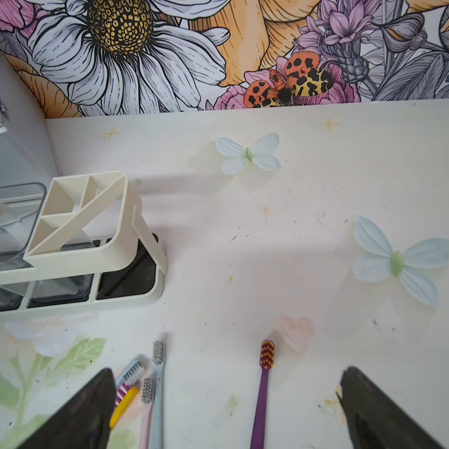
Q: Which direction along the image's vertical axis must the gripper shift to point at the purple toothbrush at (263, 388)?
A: It has to go down to point at the purple toothbrush at (263, 388).
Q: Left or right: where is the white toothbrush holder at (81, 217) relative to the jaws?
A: I'm going with left.
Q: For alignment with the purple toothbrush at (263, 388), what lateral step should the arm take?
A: 3.2 cm to the right.
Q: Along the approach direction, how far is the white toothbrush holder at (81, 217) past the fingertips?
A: Around 13.2 cm forward.
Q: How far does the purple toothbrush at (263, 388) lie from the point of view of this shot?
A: 23.4 cm.
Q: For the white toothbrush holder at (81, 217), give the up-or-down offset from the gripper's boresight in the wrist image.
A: You need 0.5 cm up.
